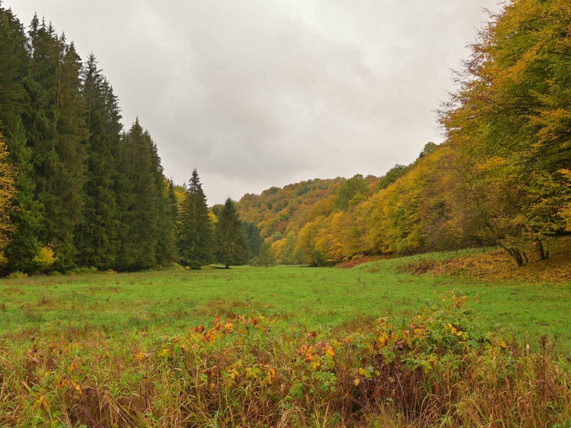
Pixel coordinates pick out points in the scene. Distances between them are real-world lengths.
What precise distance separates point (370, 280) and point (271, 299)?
11.4 m

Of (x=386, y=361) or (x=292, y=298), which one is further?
(x=292, y=298)

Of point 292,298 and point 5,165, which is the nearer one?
point 292,298

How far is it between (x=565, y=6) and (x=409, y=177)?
34.7m

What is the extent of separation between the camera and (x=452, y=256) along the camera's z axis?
97.2 feet

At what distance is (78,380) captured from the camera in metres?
3.79

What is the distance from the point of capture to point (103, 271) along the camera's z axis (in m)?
35.3

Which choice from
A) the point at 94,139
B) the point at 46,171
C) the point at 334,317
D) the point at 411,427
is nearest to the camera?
the point at 411,427

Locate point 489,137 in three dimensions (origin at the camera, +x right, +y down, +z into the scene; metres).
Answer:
(10.76, -4.07, 18.97)

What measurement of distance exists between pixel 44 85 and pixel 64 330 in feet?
106

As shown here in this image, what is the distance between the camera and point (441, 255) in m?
32.0

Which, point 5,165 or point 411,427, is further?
point 5,165

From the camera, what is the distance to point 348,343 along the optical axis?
4.47 meters

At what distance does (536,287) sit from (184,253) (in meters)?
48.2

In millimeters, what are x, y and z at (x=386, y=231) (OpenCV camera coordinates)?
(14427, 2538, 50789)

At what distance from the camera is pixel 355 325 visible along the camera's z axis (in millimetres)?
8504

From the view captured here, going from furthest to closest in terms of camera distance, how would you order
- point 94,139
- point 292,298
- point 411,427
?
1. point 94,139
2. point 292,298
3. point 411,427

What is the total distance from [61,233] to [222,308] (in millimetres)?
24284

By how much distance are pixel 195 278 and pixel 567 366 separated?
25996mm

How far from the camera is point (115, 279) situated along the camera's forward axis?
81.3ft

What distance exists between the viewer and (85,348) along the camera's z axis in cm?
521

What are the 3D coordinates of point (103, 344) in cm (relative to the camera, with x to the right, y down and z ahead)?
(-279, 200, 522)

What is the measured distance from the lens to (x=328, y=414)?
150 inches
